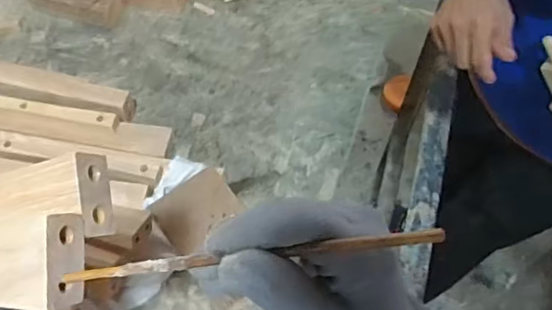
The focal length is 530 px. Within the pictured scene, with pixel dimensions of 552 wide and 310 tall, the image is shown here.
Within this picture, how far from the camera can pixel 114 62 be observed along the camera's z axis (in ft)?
2.704

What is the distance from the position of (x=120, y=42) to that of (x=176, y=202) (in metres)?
0.317

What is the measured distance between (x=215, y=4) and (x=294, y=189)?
0.364 meters

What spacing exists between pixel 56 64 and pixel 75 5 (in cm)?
10.1

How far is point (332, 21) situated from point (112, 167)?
41.4 cm

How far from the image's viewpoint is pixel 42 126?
2.378 feet

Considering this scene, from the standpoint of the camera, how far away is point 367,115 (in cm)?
174.4

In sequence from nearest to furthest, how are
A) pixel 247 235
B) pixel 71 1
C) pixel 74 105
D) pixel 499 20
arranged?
pixel 247 235 → pixel 499 20 → pixel 74 105 → pixel 71 1

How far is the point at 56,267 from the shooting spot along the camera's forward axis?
0.866ft

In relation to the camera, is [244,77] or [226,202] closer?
[226,202]

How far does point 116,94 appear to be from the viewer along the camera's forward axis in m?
0.741

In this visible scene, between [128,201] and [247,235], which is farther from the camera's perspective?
[128,201]

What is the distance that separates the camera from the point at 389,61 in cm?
169.1

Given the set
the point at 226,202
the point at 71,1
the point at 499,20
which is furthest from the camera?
the point at 71,1

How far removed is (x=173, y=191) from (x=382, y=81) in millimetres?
1198

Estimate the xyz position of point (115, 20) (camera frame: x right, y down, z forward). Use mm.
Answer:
(-257, -215, 843)

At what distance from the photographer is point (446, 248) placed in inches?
40.42

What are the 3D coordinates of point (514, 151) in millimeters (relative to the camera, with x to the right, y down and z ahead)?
(384, -6, 850)

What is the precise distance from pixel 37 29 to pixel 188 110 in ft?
0.995

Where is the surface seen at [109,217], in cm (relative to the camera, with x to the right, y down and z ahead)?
(-9.7, 3.6, 30.5)

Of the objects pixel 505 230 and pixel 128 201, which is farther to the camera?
pixel 505 230

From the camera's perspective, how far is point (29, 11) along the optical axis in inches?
34.06

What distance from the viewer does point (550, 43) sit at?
54.0cm
